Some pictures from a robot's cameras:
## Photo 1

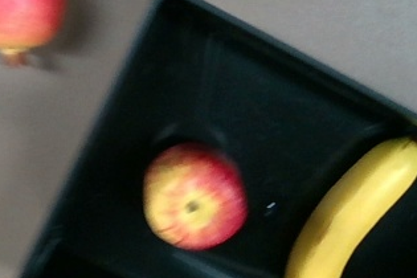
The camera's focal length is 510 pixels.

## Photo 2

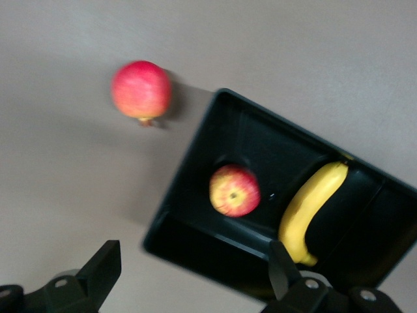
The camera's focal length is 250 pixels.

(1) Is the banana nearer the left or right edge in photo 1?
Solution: Right.
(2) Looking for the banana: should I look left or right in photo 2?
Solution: Right.
